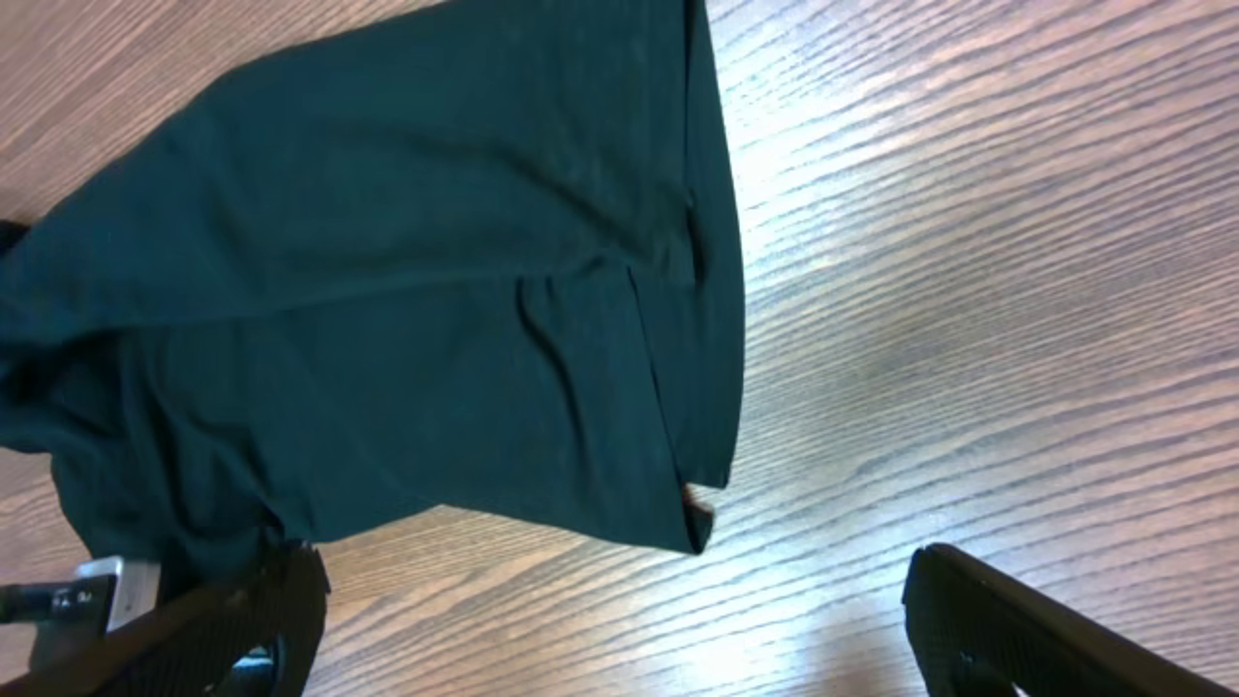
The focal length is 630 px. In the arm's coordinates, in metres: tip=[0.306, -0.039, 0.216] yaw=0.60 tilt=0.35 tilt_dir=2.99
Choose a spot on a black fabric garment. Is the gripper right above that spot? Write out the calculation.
Black fabric garment: at (372, 308)
Spot straight below the gripper: (735, 331)
Error right in the picture: about -0.206 m
Error up in the picture: about 0.004 m
Picture right, in the arm's axes = (cos(yaw), sin(yaw)) = (cos(0.60), sin(0.60)) = (0.825, 0.565)
Picture up, in the arm's axes = (-sin(yaw), cos(yaw)) = (-0.565, 0.825)
Move = error right * picture right + error up * picture up = -0.206 * (0.825, 0.565) + 0.004 * (-0.565, 0.825) = (-0.172, -0.113) m
New position = tip + move = (0.306, -0.039) + (-0.172, -0.113) = (0.134, -0.152) m
Length of the move = sqrt((-0.172)^2 + (-0.113)^2) = 0.206 m
Lined up (within 0.02 m)? 0.206 >= 0.02, so no
